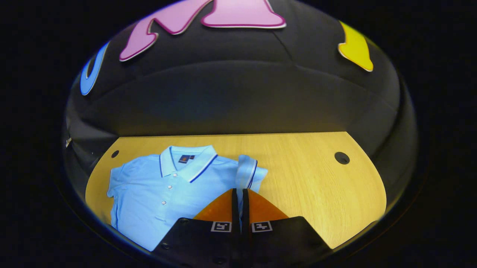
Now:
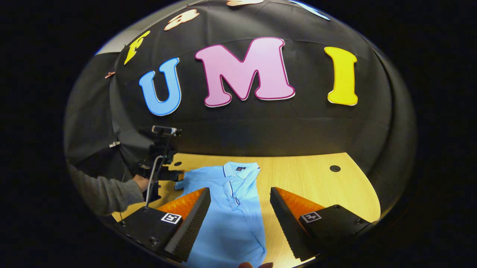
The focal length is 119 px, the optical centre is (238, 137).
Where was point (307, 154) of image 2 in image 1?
[295, 131]
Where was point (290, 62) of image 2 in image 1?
out of view
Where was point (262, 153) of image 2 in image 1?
[221, 130]
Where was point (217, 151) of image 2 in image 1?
[153, 130]
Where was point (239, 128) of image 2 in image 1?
[173, 87]
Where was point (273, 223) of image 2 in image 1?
out of view
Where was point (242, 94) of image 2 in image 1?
[177, 26]
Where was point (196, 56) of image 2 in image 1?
out of view
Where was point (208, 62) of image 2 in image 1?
out of view
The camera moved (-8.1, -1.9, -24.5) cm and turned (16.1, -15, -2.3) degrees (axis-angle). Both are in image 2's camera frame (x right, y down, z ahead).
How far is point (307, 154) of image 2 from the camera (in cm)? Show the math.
In image 1: (295, 131)
Lens distortion: too large to triangulate
Depth ≈ 52.8 cm
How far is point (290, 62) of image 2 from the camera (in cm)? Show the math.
In image 1: out of view, so can't triangulate
Depth ≈ 32.3 cm
